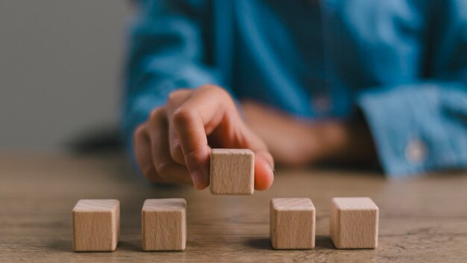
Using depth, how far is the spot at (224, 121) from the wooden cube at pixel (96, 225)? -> 117 mm
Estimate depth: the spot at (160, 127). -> 615 mm
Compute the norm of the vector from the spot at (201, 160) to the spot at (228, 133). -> 68 mm
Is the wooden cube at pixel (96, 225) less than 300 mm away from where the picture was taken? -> No
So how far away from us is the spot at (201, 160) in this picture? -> 536 mm
